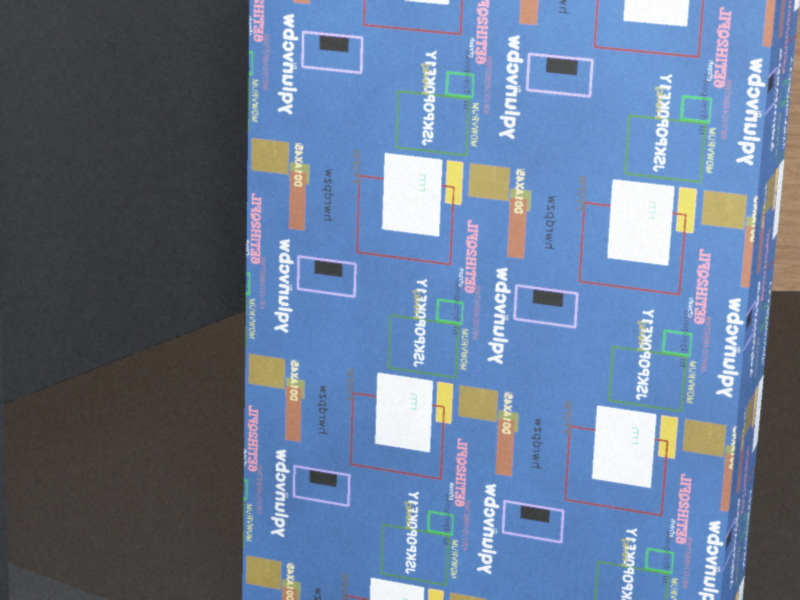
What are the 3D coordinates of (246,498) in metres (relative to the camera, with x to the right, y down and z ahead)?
(-0.058, 0.076, 0.770)

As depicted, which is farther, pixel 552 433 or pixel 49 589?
pixel 49 589

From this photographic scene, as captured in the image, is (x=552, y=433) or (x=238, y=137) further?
(x=238, y=137)

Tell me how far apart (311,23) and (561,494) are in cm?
19.0

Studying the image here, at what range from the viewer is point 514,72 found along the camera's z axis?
688 millimetres

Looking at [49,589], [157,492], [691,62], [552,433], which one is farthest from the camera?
[157,492]

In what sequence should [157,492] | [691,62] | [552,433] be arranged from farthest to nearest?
[157,492], [552,433], [691,62]

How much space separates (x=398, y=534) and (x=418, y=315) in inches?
3.41

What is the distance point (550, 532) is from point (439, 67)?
6.81 inches

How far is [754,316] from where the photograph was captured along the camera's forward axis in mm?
705

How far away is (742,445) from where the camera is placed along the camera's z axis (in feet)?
2.362

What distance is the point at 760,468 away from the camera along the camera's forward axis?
1.032 m

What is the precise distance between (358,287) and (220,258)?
150mm

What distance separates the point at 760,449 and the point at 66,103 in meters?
0.455

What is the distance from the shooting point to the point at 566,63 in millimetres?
682

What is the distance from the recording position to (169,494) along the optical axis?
97.4 centimetres

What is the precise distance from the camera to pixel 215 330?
1209 mm

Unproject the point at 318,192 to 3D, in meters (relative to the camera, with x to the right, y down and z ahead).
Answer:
(-0.029, -0.039, 0.725)

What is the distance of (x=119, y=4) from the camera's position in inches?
30.72

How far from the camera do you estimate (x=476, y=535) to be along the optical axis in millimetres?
743

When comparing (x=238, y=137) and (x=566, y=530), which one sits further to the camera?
(x=238, y=137)

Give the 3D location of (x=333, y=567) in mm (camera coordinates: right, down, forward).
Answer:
(-25, 101, 766)

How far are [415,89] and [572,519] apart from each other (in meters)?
0.164
